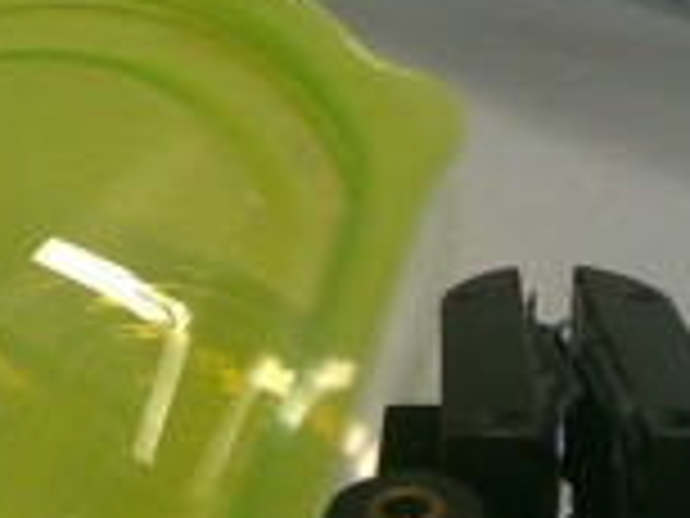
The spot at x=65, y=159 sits 203 mm from the camera.
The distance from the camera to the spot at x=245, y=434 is 166 mm.
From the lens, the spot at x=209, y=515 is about 158 mm away.
